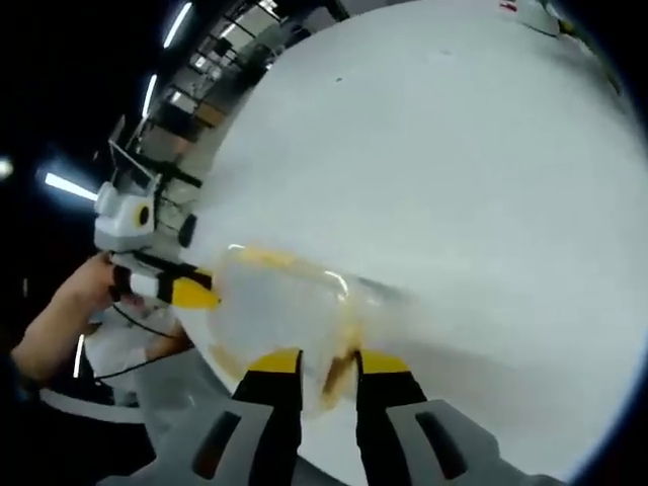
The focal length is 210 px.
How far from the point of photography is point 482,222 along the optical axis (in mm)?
142

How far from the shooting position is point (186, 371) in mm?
315

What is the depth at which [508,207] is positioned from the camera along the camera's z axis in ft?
0.423

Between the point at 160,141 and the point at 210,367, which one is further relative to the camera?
the point at 160,141

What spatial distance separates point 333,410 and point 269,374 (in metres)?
0.147

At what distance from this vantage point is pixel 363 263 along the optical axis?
200 mm

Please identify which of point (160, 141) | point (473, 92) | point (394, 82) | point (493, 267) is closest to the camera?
point (493, 267)

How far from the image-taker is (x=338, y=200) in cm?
23.7

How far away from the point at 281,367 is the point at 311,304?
0.130 metres

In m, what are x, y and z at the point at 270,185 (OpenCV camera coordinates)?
(-0.091, -0.103, 0.330)

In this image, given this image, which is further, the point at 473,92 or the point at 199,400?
the point at 199,400

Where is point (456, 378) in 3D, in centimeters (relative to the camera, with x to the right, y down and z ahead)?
(10.0, 10.0, 12.3)

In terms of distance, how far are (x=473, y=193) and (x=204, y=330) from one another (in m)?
0.478

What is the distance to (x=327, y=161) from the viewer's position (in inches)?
10.49

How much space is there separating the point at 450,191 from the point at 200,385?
483 millimetres

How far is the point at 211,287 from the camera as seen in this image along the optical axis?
0.791 feet

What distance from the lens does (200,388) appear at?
0.286m
